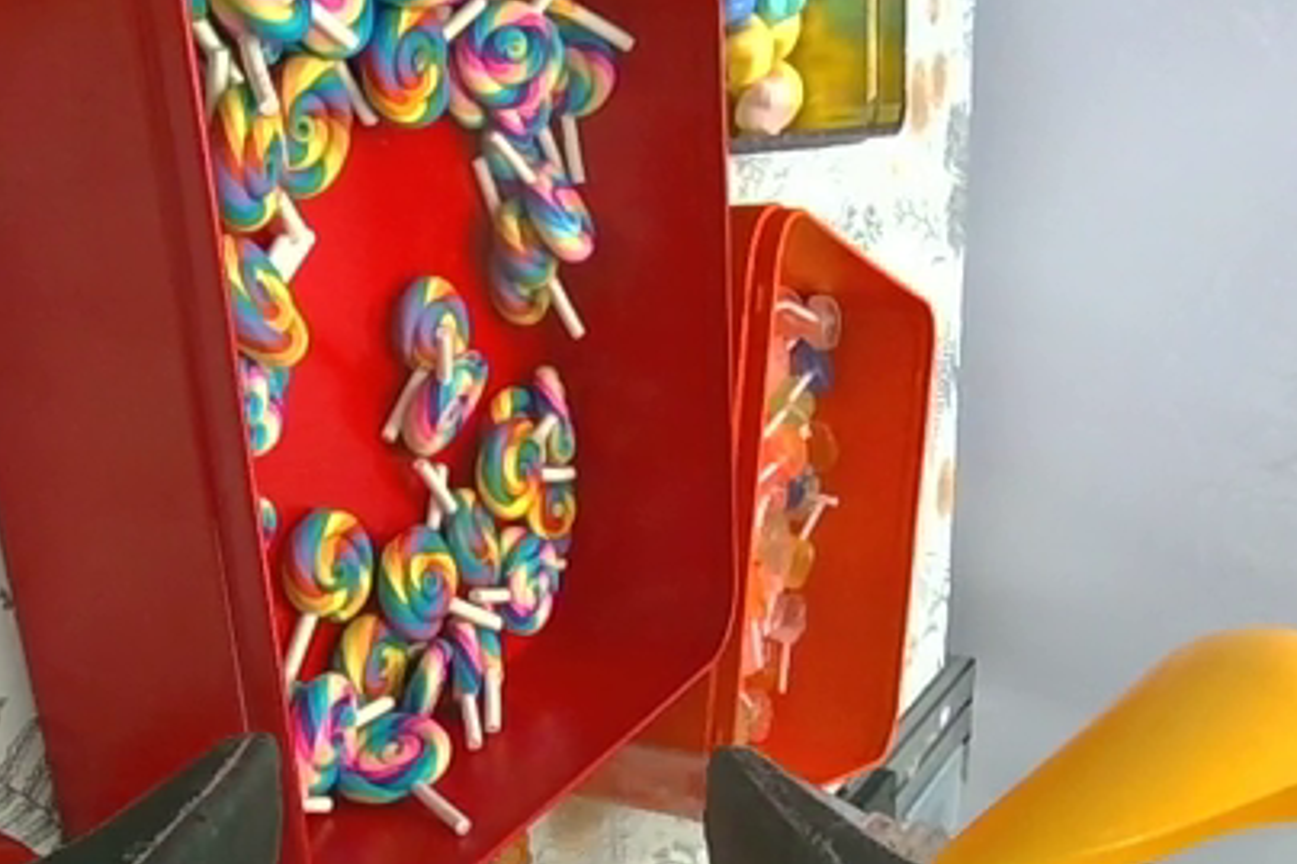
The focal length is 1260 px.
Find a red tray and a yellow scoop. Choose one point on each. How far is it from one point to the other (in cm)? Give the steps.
Red tray: pixel (36, 8), depth: about 17.4 cm
Yellow scoop: pixel (1266, 724), depth: about 25.6 cm
Difference in the image plane: about 24.6 cm
Depth difference = 25.6 - 17.4 = 8.2 cm
Total distance = sqrt(difference in the image plane^2 + depth difference^2) = sqrt(24.6^2 + 8.2^2) = 25.9 cm
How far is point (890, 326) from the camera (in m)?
0.508
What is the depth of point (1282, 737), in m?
0.254
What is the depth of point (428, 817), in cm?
27.5
